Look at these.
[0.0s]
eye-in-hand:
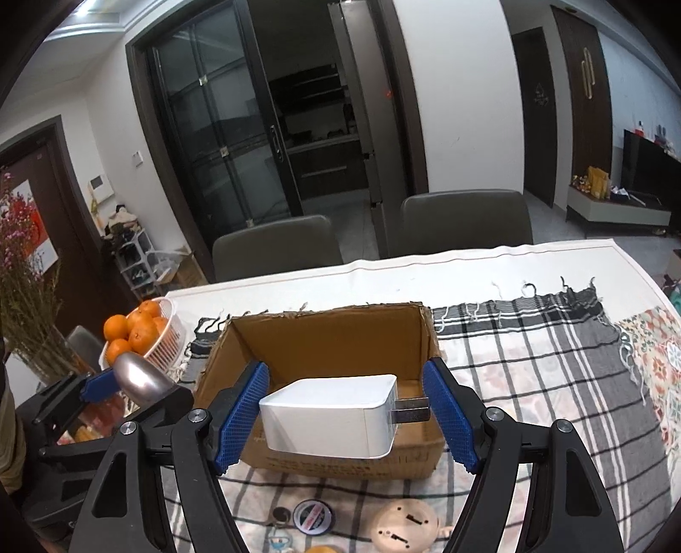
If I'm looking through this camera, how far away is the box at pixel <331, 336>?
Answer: ~29.0 cm
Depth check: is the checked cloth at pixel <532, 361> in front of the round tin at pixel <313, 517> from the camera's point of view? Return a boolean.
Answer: false
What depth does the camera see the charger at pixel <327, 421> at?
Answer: ~8.9 cm
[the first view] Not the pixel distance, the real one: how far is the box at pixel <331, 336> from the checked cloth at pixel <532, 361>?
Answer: ~30.4 cm
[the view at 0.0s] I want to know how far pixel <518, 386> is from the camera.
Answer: ~29.2 cm
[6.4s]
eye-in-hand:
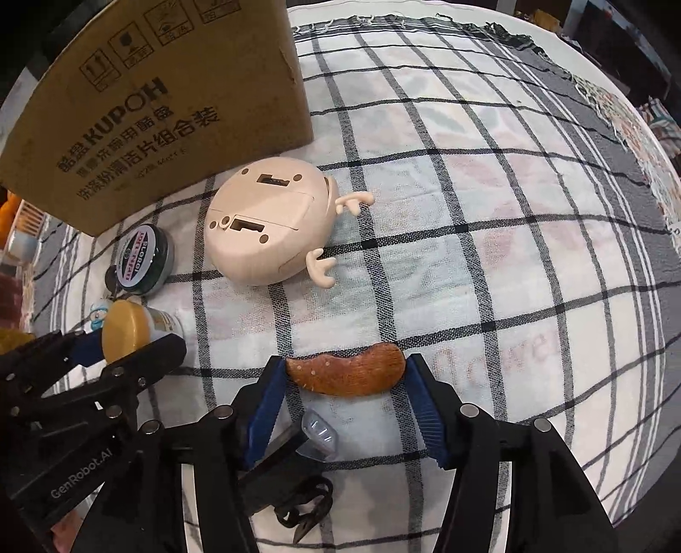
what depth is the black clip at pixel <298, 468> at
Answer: ~9.1 cm
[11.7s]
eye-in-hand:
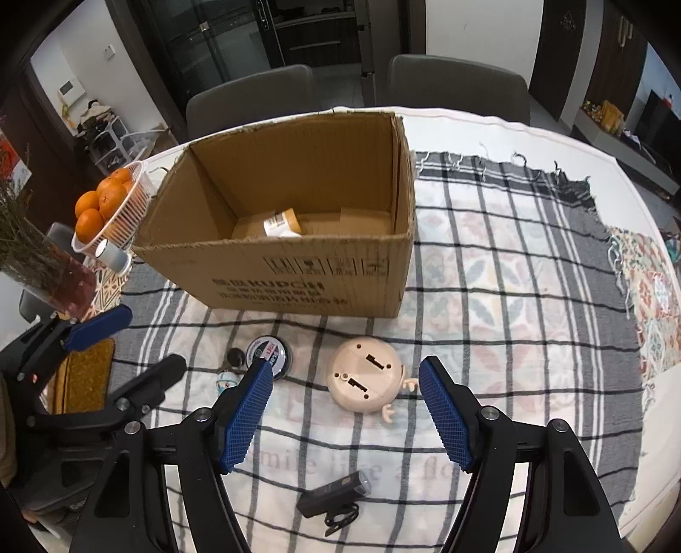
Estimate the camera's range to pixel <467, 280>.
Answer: ~27.9 cm
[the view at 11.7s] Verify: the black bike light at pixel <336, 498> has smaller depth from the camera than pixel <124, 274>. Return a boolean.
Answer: true
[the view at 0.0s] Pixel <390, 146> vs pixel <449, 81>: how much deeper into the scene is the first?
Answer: ~44.8 cm
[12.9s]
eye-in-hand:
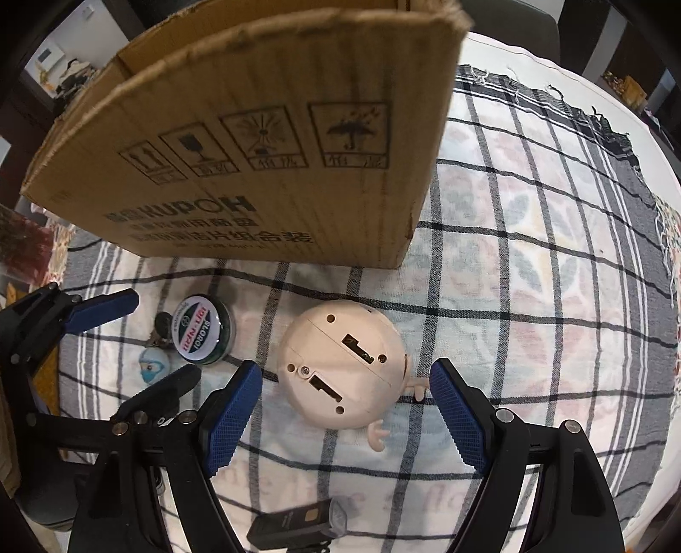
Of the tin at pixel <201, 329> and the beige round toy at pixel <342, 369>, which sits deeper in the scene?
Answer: the tin
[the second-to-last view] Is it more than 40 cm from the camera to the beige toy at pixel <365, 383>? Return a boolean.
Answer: false
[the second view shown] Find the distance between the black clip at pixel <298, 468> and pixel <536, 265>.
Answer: ~16.4 cm
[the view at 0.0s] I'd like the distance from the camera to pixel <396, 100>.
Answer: ~106.8 cm
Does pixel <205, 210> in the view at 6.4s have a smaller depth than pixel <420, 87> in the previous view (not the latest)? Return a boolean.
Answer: true
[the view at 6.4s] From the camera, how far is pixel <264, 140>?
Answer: ~13.9 cm
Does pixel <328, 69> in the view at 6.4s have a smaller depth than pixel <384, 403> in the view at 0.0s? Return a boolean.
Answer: false
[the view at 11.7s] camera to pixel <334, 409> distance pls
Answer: ~24.2 cm
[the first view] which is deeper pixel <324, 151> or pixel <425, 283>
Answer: pixel <324, 151>
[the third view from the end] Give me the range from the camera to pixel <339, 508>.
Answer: ~10.7 cm
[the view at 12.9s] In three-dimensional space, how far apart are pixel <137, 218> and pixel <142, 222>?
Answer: ~0.7 cm
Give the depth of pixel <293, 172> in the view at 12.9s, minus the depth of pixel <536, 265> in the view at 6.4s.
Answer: -5.7 cm
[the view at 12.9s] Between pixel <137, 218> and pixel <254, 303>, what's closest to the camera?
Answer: pixel <137, 218>
